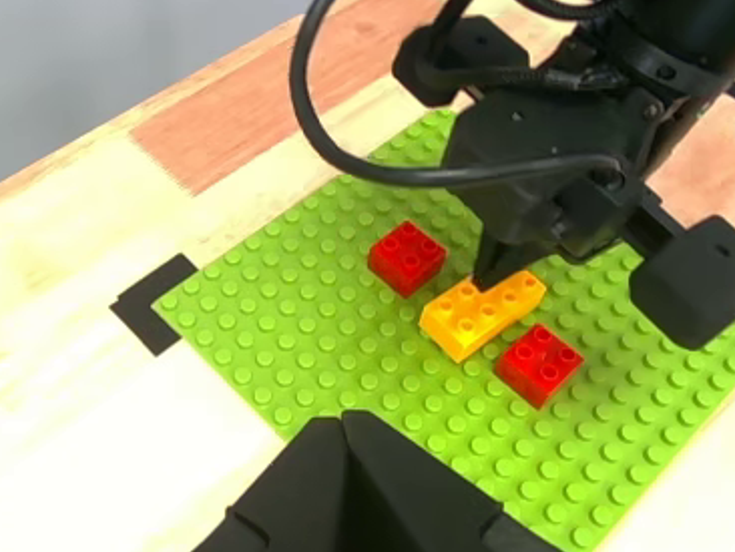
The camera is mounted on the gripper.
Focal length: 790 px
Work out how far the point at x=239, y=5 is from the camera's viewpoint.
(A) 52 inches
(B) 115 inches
A

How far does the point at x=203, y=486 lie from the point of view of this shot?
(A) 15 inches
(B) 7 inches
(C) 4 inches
A

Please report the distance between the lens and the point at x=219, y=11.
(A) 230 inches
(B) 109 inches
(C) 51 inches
C

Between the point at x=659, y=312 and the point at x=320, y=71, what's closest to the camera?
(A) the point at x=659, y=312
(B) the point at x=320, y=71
A

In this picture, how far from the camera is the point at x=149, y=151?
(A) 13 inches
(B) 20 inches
B

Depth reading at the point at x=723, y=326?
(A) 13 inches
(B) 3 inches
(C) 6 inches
A

